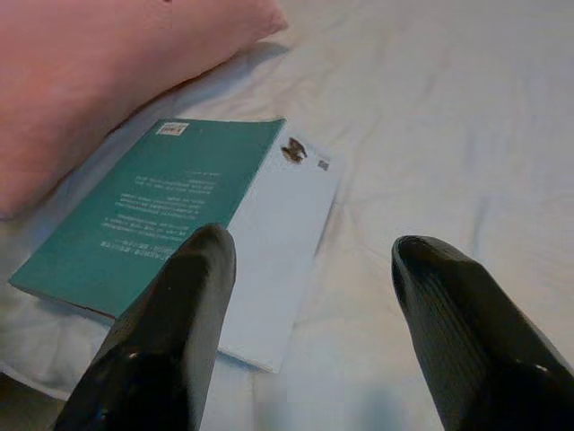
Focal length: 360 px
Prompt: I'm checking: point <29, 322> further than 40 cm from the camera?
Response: No.

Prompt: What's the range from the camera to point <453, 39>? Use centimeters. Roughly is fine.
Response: 49 cm.

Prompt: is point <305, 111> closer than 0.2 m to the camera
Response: No.

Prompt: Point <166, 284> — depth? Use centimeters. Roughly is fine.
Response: 7 cm.

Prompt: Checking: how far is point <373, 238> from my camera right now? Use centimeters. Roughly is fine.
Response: 27 cm.

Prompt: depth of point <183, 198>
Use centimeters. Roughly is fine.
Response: 29 cm.

